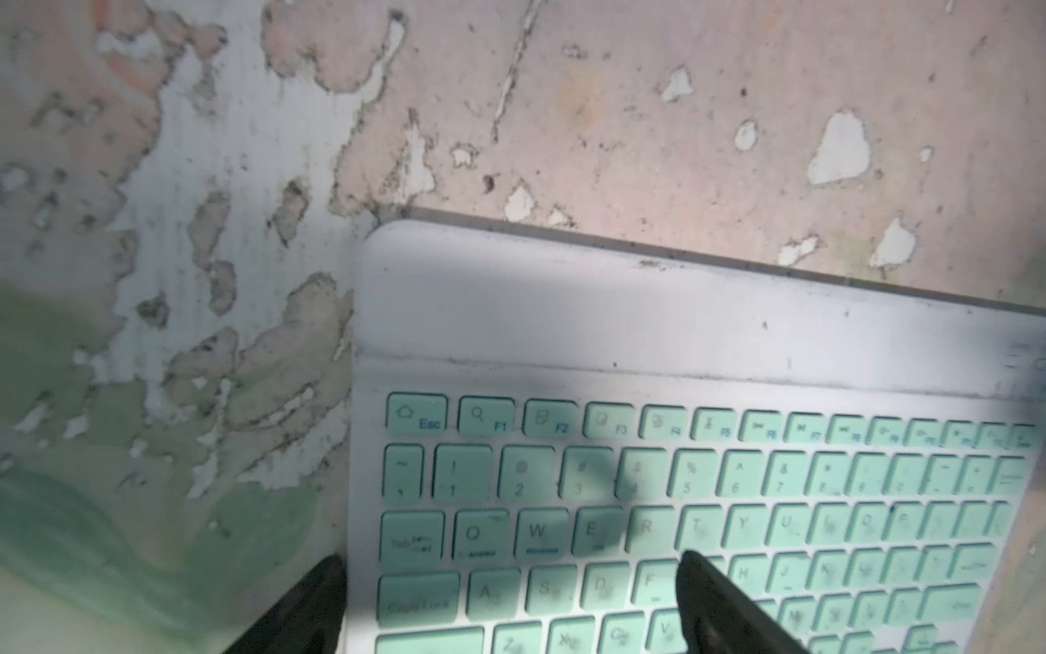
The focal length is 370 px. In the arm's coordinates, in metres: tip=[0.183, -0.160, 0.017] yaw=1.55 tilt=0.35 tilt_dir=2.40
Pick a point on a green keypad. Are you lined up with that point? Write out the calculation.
Green keypad: pixel (608, 418)
Spot straight below the gripper: (512, 537)
Offset right in the image ≈ 0.026 m
Offset up in the image ≈ 0.029 m
Image right, in the arm's axes = (cos(yaw), sin(yaw)) = (cos(1.55), sin(1.55)) = (0.021, 1.000)
Image up, in the arm's axes = (-sin(yaw), cos(yaw)) = (-1.000, 0.021)
Move = offset right * image right + offset up * image up = 0.026 * (0.021, 1.000) + 0.029 * (-1.000, 0.021) = (-0.028, 0.027) m
New position = tip + move = (0.183, -0.160) + (-0.028, 0.027) = (0.155, -0.133) m
Distance to move = sqrt((-0.028)^2 + 0.027^2) = 0.039 m
Lined up (within 0.02 m)? 0.039 >= 0.02, so no
